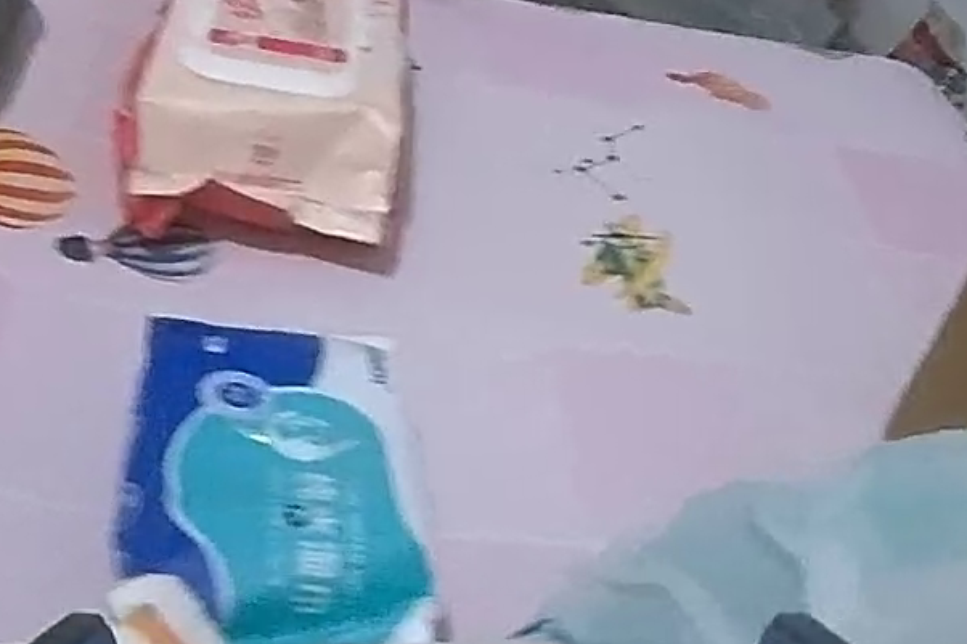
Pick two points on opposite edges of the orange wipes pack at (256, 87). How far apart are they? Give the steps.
Physical span ≈ 11.2 cm
Endpoints: (140, 63), (409, 119)
Span in the image = √((409 - 140)² + (119 - 63)²) = 275 px
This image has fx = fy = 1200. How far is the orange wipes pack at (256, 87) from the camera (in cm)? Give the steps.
Distance = focal length · physical span / span in the image = 1200 · 11.2 / 275 = 48.9 cm
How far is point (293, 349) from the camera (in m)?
0.371
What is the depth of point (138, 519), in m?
0.319
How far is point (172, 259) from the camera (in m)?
0.460
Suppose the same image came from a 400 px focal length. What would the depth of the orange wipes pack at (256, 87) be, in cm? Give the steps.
Distance = focal length · physical span / span in the image = 400 · 11.2 / 275 = 16.3 cm
